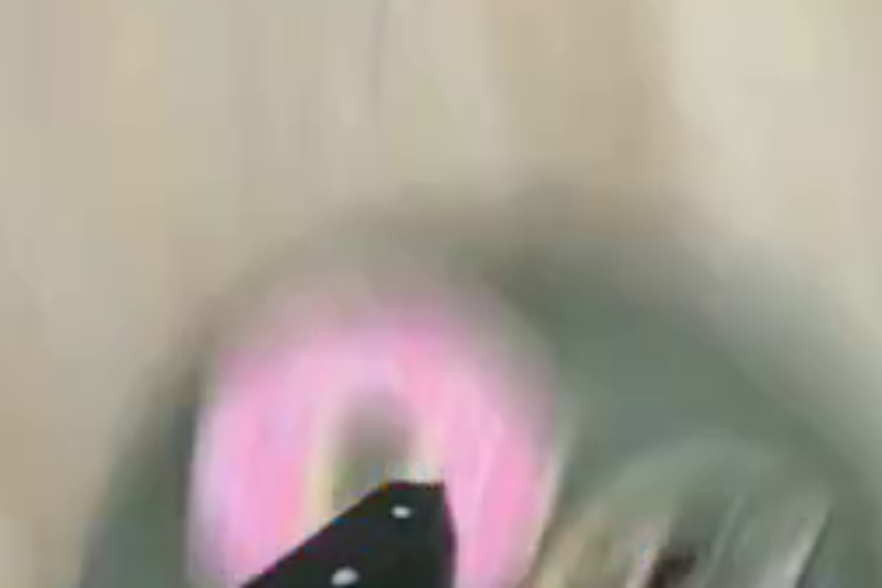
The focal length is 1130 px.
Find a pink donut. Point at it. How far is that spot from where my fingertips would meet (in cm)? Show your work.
Where the fingertips would meet: pixel (673, 504), depth ≈ 10.9 cm
Pink donut: pixel (397, 358), depth ≈ 24.5 cm
Ahead = object depth - fingertip depth = 24.5 - 10.9 = 13.6 cm
Right of the fingertips ≈ -4.7 cm
Down from the fingertips ≈ -0.8 cm
Distance = √(ahead² + right² + down²) = √(13.6² + (-4.7)² + (-0.8)²) = 14.4 cm
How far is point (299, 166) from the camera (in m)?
0.28
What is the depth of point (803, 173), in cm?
28.1
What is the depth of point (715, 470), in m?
0.27
